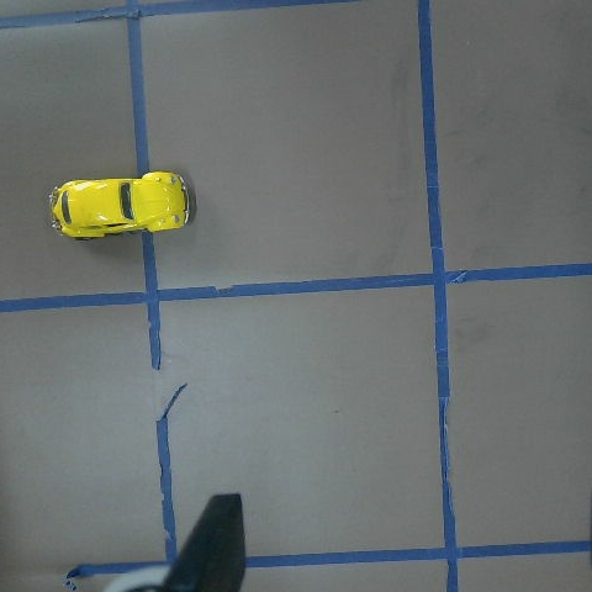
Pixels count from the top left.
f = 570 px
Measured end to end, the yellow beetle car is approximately 11.1 cm.
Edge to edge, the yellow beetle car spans 4.2 cm.
